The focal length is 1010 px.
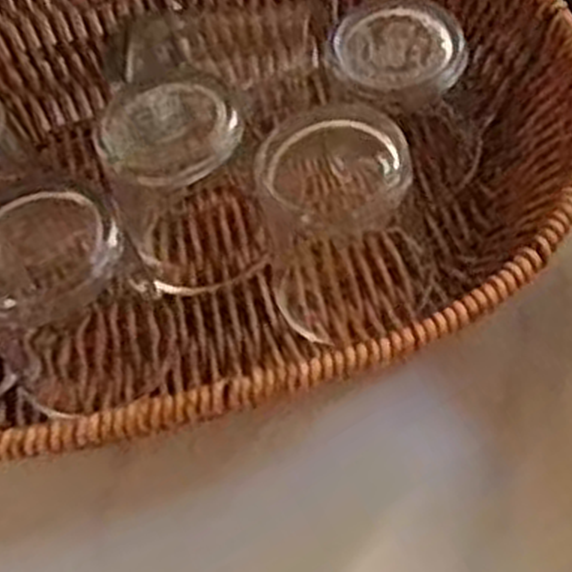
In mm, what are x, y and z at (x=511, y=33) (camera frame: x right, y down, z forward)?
(81, -91, 351)

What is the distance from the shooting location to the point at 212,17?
0.398 m

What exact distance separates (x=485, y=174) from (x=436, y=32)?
6.2 centimetres

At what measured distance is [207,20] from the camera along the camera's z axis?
0.398 metres

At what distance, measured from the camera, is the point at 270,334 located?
0.347m

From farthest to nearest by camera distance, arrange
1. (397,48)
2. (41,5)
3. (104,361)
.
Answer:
(41,5), (104,361), (397,48)

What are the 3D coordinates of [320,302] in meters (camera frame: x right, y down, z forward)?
(0.012, 0.005, 0.350)

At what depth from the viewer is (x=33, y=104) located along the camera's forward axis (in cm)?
40.5

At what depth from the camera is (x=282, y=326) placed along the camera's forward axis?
0.347 metres

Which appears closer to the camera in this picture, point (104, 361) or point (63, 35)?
point (104, 361)

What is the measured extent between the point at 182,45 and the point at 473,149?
0.406ft

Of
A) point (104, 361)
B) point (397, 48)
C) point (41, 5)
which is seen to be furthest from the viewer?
point (41, 5)

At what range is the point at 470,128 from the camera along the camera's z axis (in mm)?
371

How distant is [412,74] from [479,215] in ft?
0.210

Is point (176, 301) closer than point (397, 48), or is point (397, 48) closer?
point (397, 48)

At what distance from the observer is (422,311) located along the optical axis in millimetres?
341

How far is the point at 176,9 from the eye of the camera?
0.396 meters

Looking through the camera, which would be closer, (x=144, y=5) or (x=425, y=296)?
(x=425, y=296)

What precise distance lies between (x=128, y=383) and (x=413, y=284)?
0.101 meters

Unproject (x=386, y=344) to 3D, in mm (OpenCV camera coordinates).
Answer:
(27, 15, 270)

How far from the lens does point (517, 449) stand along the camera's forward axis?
0.311 m

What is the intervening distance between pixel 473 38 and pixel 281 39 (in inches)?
3.14

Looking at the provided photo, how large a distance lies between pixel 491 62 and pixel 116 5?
0.148 m
